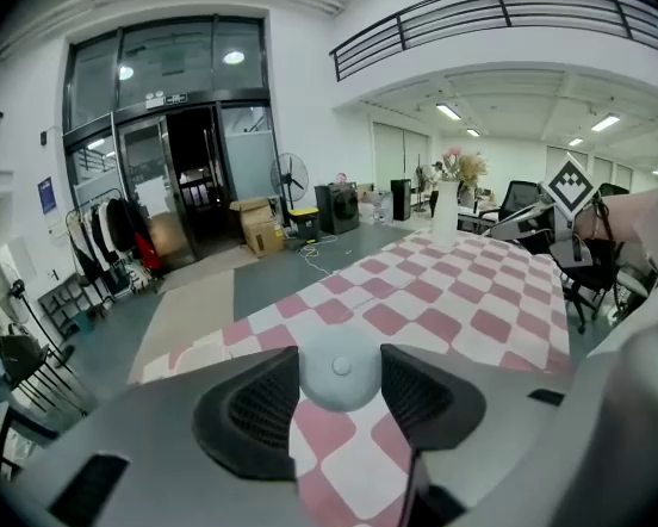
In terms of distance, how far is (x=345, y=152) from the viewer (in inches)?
138.08

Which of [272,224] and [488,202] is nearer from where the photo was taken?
[272,224]

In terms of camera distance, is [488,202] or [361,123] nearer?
[361,123]

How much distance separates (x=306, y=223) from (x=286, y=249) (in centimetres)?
51.5

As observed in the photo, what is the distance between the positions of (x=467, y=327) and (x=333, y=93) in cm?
433.8

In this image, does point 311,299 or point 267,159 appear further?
point 267,159

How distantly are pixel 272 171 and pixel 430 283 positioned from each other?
3116 mm

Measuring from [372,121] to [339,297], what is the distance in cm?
489.5

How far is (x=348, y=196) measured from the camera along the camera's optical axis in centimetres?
300.5

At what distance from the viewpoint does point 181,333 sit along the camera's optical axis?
1349mm

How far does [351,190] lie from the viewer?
9.831ft

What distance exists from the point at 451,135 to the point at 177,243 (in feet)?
27.396

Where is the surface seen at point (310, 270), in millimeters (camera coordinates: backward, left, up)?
(-2135, 221, -79)

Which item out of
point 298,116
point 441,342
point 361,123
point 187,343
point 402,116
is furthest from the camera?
point 402,116

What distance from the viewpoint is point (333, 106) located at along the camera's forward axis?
2.920 meters

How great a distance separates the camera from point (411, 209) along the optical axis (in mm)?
5358

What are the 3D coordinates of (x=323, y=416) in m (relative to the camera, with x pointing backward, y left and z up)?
(-0.206, 0.010, -0.213)

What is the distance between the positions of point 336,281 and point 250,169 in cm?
322.6

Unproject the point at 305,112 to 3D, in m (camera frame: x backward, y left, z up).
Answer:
(-2.704, 0.455, 2.759)

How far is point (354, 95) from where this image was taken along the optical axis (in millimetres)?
2497

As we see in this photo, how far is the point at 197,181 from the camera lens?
8.125ft

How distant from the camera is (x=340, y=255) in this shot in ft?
7.857

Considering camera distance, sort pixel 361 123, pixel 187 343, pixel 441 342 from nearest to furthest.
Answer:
1. pixel 441 342
2. pixel 187 343
3. pixel 361 123
